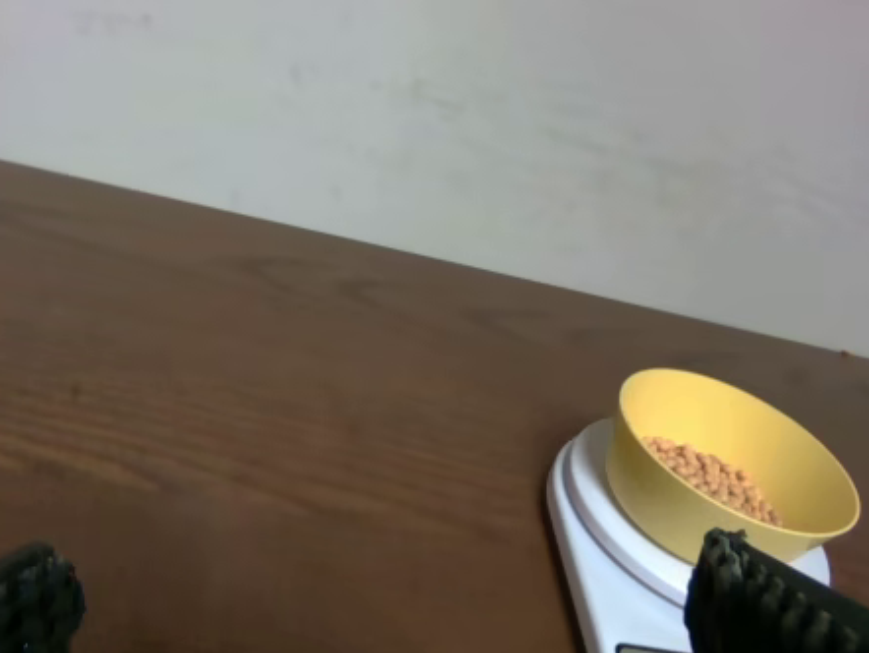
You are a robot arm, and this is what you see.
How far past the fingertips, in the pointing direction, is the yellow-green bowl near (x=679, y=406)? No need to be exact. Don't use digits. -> twenty-five centimetres
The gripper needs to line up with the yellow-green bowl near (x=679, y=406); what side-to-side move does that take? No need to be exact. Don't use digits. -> right seventeen centimetres
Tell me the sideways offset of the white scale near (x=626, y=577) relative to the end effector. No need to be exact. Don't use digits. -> right eleven centimetres
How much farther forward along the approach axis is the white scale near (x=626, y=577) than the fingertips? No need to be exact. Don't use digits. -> sixteen centimetres
